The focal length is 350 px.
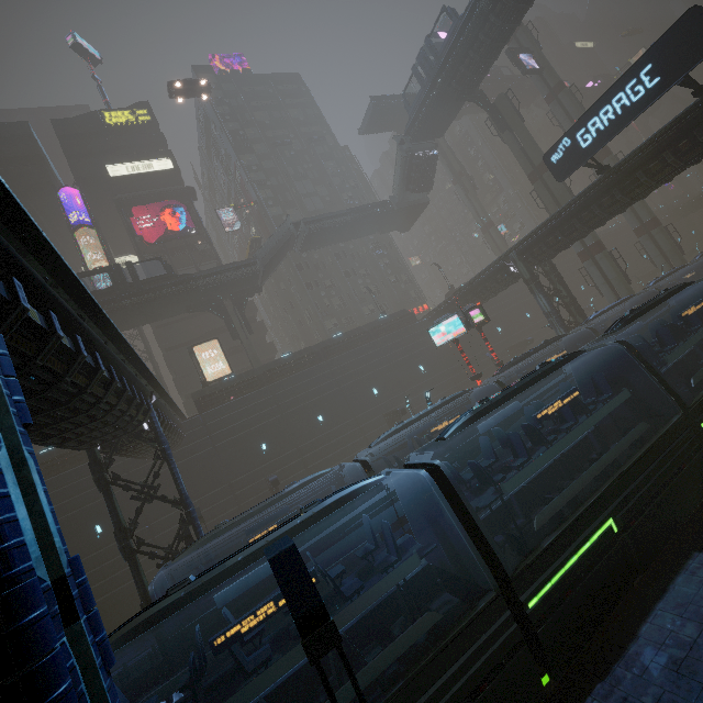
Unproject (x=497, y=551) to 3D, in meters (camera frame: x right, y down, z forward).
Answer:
(3.05, 4.21, 7.38)

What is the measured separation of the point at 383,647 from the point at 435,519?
3326 millimetres

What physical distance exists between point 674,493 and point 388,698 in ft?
30.0

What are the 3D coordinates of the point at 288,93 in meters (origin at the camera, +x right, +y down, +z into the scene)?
(-10.50, -42.82, 58.44)

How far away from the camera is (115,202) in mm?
42406

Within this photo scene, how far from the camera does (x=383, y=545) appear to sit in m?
13.2

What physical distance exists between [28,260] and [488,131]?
271 feet

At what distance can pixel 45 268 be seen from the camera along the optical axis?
717 cm

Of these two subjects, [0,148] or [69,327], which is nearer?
[69,327]

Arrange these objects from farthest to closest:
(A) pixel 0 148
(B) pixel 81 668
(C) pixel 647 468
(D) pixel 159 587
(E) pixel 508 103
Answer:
1. (A) pixel 0 148
2. (E) pixel 508 103
3. (D) pixel 159 587
4. (C) pixel 647 468
5. (B) pixel 81 668

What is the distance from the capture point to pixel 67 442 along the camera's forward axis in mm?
11883

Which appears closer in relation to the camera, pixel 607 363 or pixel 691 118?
pixel 607 363

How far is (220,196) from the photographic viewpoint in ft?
212

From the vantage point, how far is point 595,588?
312 inches

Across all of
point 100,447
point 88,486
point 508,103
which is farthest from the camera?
point 508,103

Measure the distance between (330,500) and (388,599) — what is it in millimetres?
3429

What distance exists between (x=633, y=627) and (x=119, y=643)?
395 inches

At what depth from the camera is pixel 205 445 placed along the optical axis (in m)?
28.2

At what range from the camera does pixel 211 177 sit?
62.2 meters

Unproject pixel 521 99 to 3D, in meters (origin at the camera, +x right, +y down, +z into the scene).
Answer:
(29.66, -44.06, 61.44)

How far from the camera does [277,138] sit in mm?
54750

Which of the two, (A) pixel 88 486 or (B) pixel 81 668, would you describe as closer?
(B) pixel 81 668

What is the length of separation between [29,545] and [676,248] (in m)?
49.4
